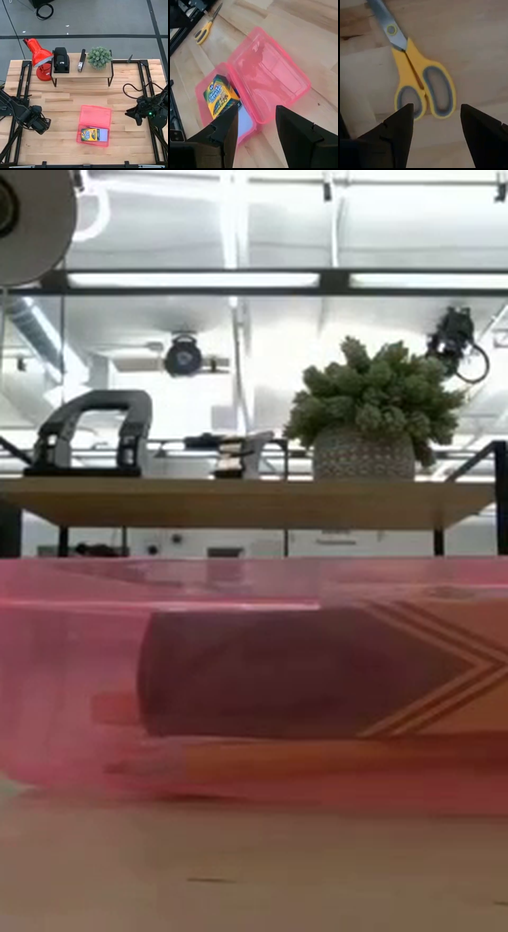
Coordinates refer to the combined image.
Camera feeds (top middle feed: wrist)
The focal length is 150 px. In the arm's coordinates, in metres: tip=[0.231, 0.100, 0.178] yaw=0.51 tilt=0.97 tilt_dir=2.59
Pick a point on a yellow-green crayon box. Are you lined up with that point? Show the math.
Yellow-green crayon box: pixel (220, 95)
Going straight down, the gripper lands at: (317, 137)
Offset right in the image ≈ -0.191 m
Offset up in the image ≈ 0.103 m
Image right, in the arm's axes = (cos(yaw), sin(yaw)) = (cos(0.51), sin(0.51)) = (0.873, 0.488)
Image up, in the arm's axes = (-sin(yaw), cos(yaw)) = (-0.488, 0.873)
Move = offset right × image right + offset up × image up = -0.191 × (0.873, 0.488) + 0.103 × (-0.488, 0.873) = (-0.217, -0.003) m
New position = tip + move = (0.231, 0.100) + (-0.217, -0.003) = (0.014, 0.097) m
Length of the move = √((-0.217)² + (-0.003)²) = 0.217 m
Lined up (within 0.02 m)? 0.217 ≥ 0.02, so no
